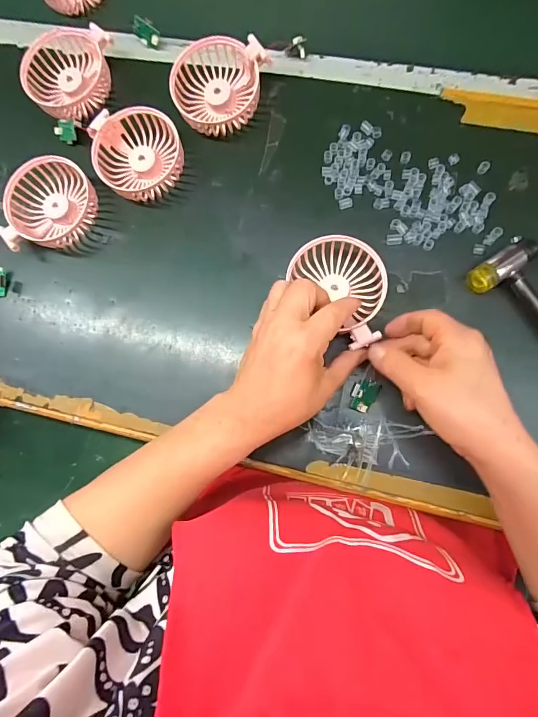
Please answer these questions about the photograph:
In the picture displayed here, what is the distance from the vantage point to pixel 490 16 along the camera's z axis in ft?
1.998

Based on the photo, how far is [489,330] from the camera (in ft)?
1.237

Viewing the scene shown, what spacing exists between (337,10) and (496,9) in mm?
248

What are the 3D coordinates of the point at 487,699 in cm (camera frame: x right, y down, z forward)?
(11.7, 18.2, 21.1)

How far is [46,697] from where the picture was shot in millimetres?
178

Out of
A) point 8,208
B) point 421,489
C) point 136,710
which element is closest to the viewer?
point 136,710

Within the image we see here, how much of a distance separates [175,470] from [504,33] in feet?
2.598

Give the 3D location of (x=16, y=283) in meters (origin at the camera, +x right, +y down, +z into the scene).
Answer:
(-0.274, -0.081, 0.430)

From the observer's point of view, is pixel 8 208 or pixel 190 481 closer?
pixel 190 481

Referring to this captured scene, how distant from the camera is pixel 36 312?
41.8cm

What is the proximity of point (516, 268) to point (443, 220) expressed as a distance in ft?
0.261

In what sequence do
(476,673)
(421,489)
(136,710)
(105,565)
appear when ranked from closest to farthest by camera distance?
1. (136,710)
2. (476,673)
3. (105,565)
4. (421,489)

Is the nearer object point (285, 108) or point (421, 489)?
point (421, 489)

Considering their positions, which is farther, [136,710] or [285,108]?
[285,108]

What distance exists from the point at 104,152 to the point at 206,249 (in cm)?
14.5

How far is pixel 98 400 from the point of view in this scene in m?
0.399

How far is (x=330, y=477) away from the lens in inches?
14.40

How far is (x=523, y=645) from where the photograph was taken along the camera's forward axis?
24.3cm

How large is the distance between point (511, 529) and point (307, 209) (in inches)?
13.00

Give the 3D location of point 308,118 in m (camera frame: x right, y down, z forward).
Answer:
(0.041, -0.247, 0.407)

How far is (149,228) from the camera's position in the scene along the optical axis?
16.38 inches

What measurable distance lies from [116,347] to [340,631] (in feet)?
1.026

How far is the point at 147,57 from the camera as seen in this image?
44.6 cm
